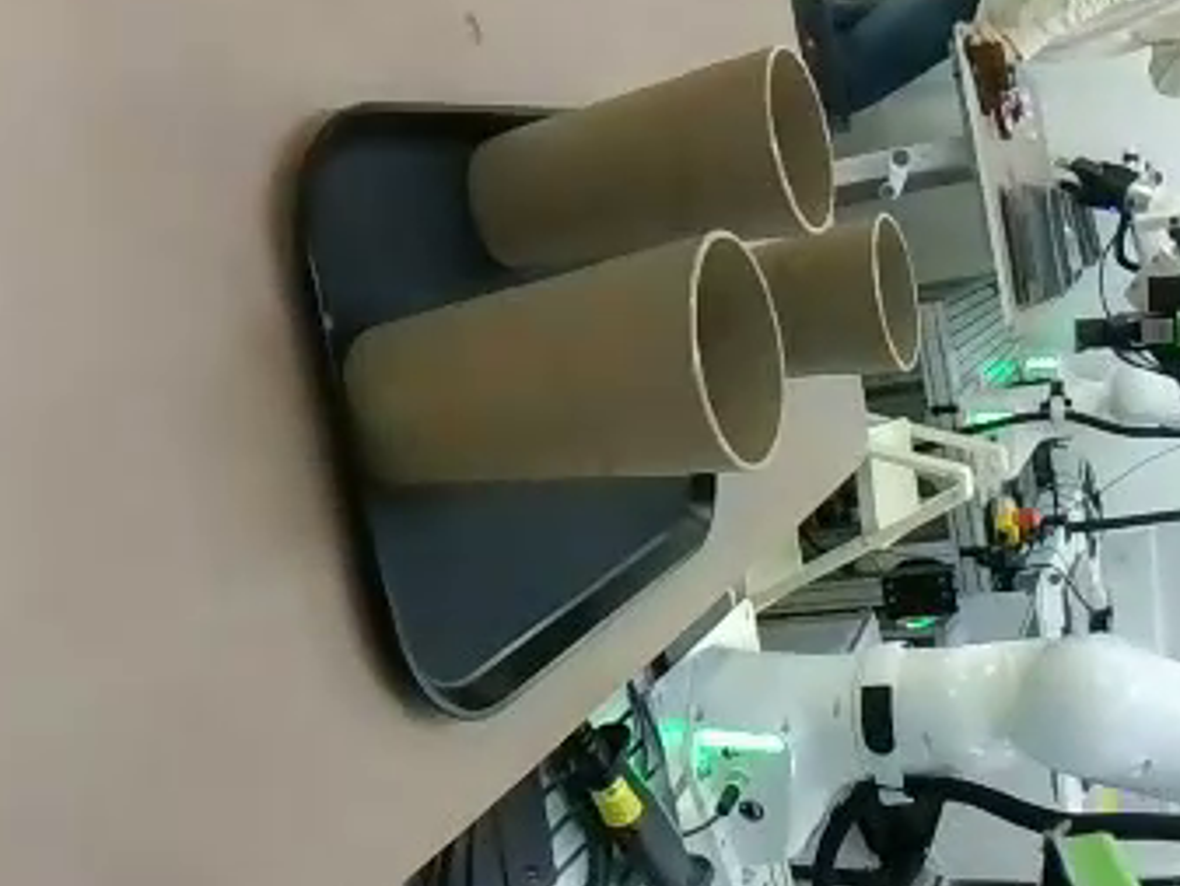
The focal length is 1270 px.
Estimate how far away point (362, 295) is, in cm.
48.7
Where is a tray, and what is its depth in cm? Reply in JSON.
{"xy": [484, 579], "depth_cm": 55.7}
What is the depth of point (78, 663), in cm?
33.6
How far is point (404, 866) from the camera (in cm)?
46.9
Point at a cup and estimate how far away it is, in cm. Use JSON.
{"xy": [695, 152], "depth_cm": 51.6}
